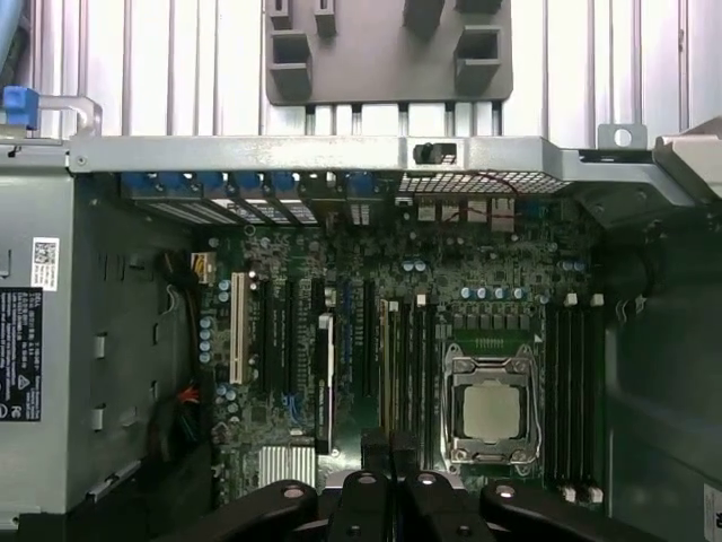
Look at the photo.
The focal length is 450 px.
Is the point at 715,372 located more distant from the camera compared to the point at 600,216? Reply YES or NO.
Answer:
NO
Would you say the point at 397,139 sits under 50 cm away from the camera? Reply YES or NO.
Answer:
YES
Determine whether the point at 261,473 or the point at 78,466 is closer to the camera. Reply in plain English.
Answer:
Between the point at 261,473 and the point at 78,466, the one closer to the camera is the point at 78,466.
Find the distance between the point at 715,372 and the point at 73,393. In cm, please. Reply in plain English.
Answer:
Measured point to point, the point at 715,372 and the point at 73,393 are 33.1 cm apart.
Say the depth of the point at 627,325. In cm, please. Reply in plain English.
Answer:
The point at 627,325 is at a depth of 32.7 cm.
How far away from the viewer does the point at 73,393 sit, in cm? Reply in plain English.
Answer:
The image puts the point at 73,393 at a depth of 21.7 cm.
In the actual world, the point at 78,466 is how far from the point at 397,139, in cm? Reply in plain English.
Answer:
Between the point at 78,466 and the point at 397,139, the distance is 22.5 cm.
